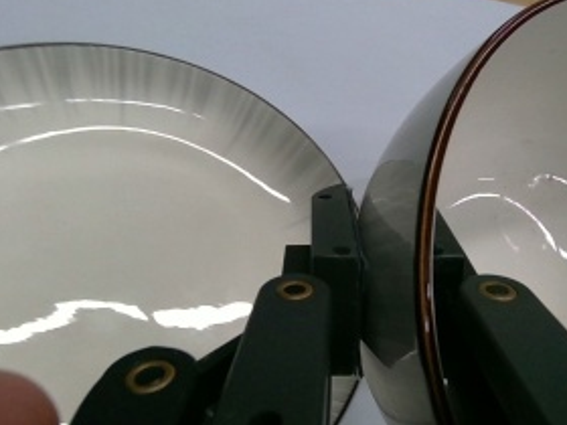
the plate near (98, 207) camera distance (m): 0.180
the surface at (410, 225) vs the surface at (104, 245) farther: surface at (104, 245)
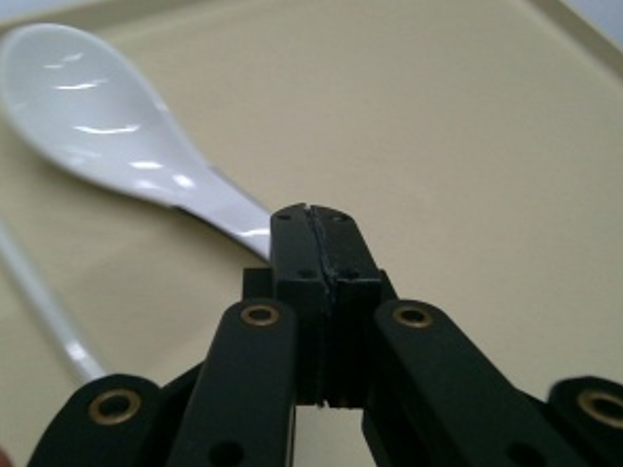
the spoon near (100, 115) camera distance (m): 0.139
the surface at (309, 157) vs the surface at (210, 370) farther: surface at (309, 157)
